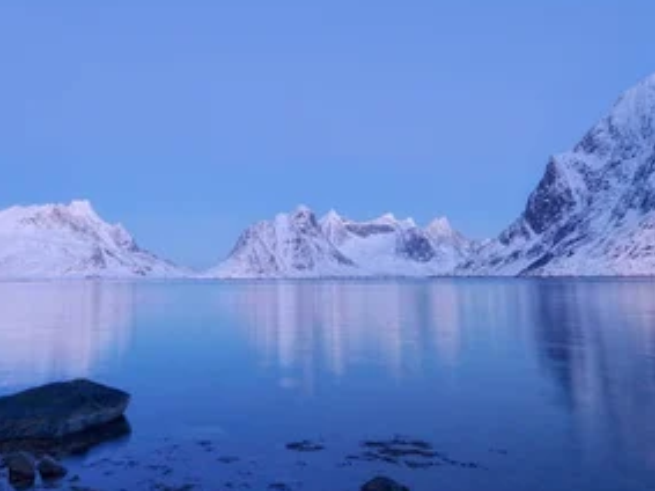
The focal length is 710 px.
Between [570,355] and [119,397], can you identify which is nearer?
[119,397]

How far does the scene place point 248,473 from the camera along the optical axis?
1976 cm

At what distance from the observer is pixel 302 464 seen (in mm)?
20855

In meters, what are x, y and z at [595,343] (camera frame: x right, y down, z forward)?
(17.80, 6.71, 52.96)

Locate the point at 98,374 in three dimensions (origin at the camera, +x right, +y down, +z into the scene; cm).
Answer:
(-1285, 727, 3854)

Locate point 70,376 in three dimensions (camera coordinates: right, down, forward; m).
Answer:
(-13.95, 7.18, 37.13)

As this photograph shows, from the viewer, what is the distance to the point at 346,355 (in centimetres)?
4756

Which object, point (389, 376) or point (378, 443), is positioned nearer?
point (378, 443)

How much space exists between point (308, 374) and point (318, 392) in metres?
6.16

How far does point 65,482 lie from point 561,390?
23.0 m

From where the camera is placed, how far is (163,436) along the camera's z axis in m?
24.3

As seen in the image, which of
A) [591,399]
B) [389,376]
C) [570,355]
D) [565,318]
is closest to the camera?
[591,399]

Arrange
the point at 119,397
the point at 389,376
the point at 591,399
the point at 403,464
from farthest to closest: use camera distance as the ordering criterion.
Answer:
the point at 389,376 > the point at 591,399 > the point at 119,397 > the point at 403,464

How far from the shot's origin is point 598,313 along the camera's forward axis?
83.9m

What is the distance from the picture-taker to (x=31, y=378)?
3572 centimetres

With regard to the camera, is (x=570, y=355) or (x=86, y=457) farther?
(x=570, y=355)

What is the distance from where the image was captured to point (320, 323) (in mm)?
76800

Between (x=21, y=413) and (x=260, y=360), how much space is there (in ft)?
77.3

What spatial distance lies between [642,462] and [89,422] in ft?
55.9

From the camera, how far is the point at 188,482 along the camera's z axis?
61.6ft

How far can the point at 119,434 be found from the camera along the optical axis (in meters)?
24.4

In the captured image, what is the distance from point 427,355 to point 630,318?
119 feet

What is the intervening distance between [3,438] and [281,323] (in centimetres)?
5622
